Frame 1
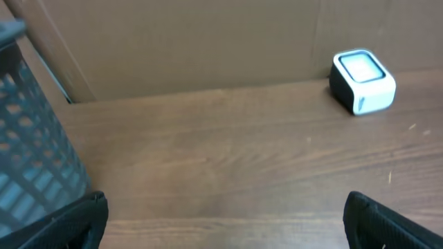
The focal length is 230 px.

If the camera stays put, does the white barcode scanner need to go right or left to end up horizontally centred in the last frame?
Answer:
left
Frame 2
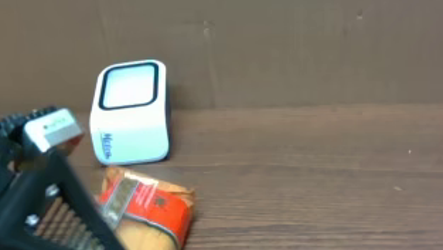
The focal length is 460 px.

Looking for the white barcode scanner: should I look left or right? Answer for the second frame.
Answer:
left
